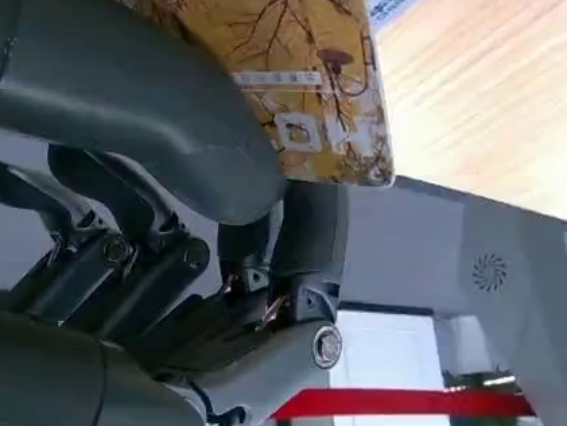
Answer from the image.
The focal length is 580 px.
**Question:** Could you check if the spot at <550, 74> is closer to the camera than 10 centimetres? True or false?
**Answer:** false

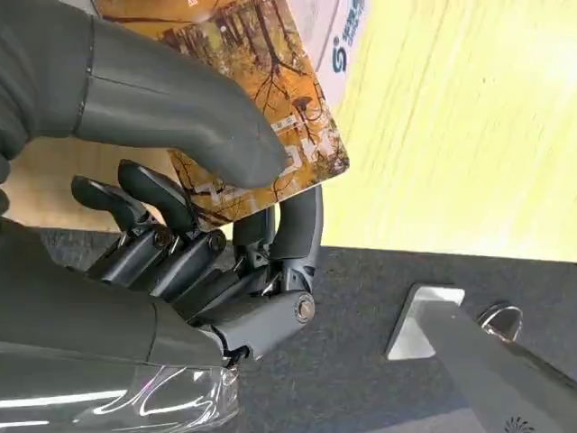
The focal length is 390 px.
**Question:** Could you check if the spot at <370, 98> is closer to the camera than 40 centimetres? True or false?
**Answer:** true

